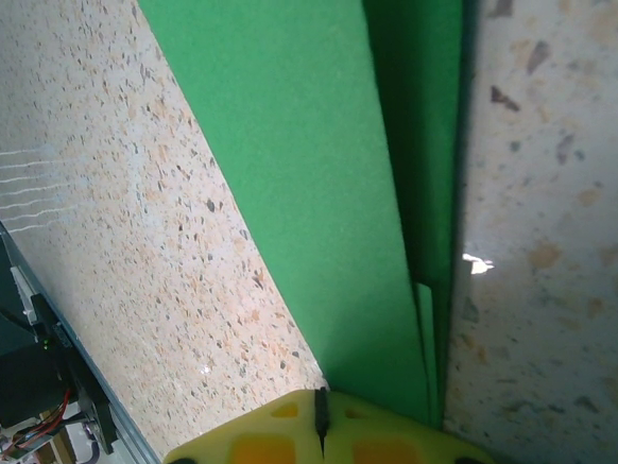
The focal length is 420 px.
Before approaching the green paper at (274, 74), how far must I move horizontally and vertically to be lined up?
A. left by 0.008 m / up by 0.069 m B. left by 0.008 m / down by 0.069 m
A.
How far into the scene is the green paper at (274, 74), counting from the camera?
A. 0.039 m B. 0.062 m C. 0.024 m
B.
